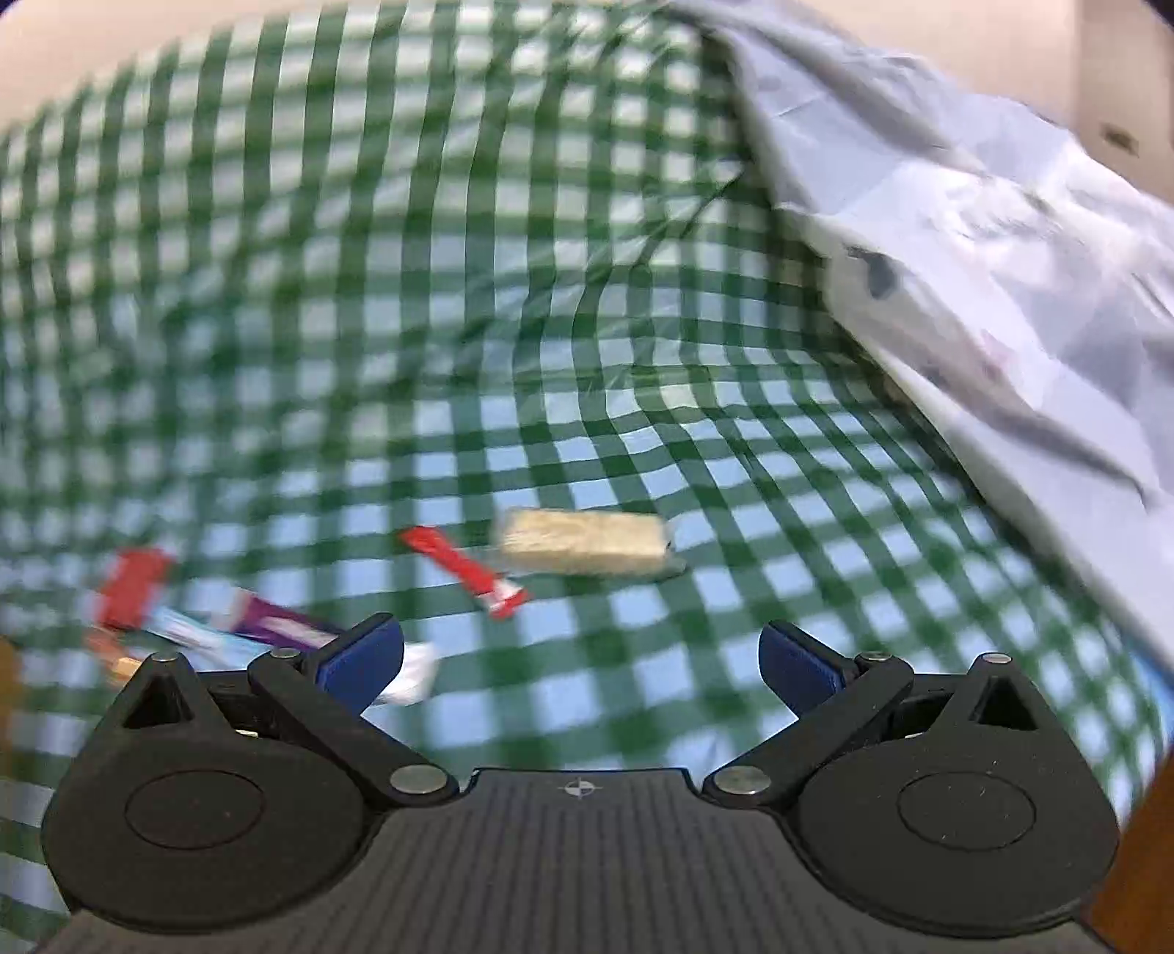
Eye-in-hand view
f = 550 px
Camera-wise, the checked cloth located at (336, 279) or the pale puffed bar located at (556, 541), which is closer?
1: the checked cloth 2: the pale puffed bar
2: the pale puffed bar

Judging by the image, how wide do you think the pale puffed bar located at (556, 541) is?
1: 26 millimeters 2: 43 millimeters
2: 43 millimeters

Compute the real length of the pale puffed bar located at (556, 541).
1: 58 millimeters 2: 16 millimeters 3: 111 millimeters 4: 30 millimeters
3: 111 millimeters

